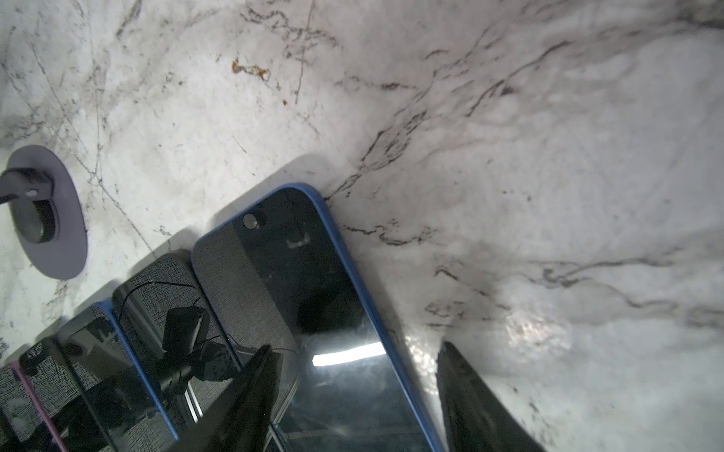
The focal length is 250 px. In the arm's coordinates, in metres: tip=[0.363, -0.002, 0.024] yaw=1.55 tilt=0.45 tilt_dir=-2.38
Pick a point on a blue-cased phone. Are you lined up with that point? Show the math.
Blue-cased phone: pixel (298, 274)
Going straight down, the gripper lands at: (351, 354)
Error right in the image ≈ -0.021 m
Error up in the image ≈ 0.029 m
Image right, in the arm's axes = (cos(yaw), sin(yaw)) = (cos(1.55), sin(1.55)) = (0.021, 1.000)
Image up, in the arm's axes = (-sin(yaw), cos(yaw)) = (-1.000, 0.021)
Move = error right * image right + error up * image up = -0.021 * (0.021, 1.000) + 0.029 * (-1.000, 0.021) = (-0.029, -0.020) m
Target = tip + move = (0.363, -0.002) + (-0.029, -0.020) = (0.334, -0.022) m
Distance to move = sqrt((-0.029)^2 + (-0.020)^2) = 0.035 m
Lined up (within 0.02 m)? 0.035 >= 0.02, so no
